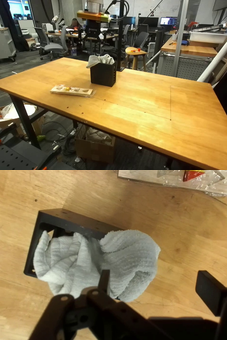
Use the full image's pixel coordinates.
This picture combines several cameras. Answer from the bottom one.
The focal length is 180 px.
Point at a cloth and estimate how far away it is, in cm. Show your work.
Location: (120, 262)
Edge pixels: (33, 257), (157, 268)
Size in pixels = sqrt((157 - 33)^2 + (268 - 257)^2) = 124 px
Real size ≈ 14.4 cm
Depth = focal length * real size / size in pixels = 180 * 14.4 / 124 = 20.9 cm
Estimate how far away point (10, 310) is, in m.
0.363
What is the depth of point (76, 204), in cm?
32.5
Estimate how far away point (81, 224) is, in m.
0.222
